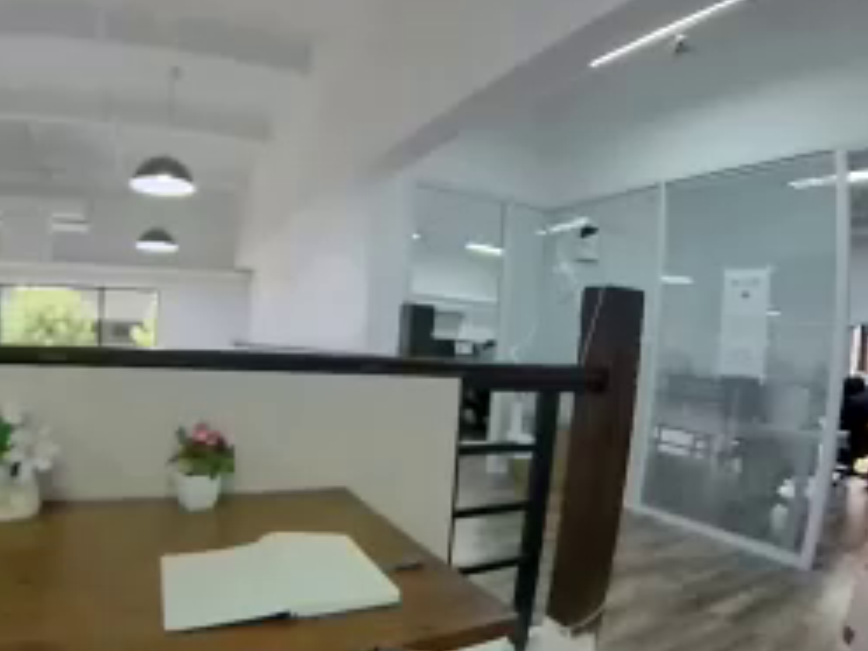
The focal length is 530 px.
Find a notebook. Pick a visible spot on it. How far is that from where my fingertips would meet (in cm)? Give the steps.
Where the fingertips would meet: pixel (342, 638), depth: about 10.7 cm
Notebook: pixel (278, 582), depth: about 64.2 cm
Ahead = object depth - fingertip depth = 64.2 - 10.7 = 53.5 cm
Right of the fingertips: about -11.6 cm
Down from the fingertips: about 19.2 cm
Distance = sqrt(ahead^2 + right^2 + down^2) = sqrt(53.5^2 + (-11.6)^2 + 19.2^2) = 58.0 cm
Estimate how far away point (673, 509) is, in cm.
325.3
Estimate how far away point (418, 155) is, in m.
3.008
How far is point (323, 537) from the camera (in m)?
0.793
